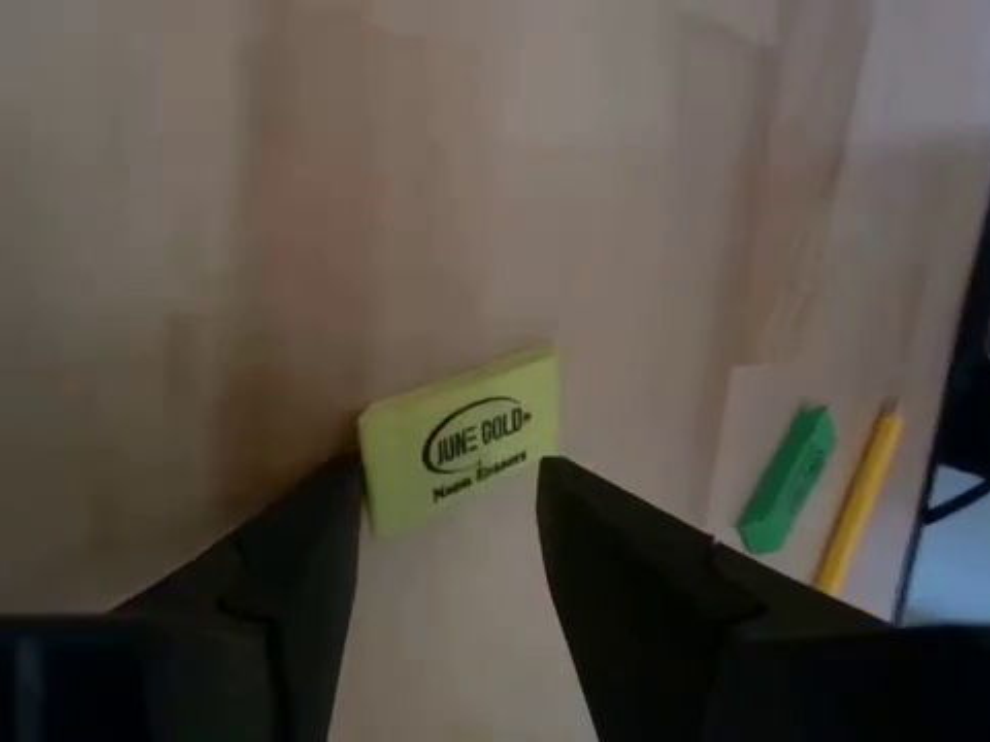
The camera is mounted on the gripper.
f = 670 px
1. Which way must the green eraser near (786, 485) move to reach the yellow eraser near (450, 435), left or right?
Left.
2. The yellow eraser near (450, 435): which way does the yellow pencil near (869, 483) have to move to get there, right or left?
Left.
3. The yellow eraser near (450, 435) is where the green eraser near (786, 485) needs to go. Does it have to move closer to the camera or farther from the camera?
Closer.
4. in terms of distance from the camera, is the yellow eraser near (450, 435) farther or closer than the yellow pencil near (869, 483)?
Closer.
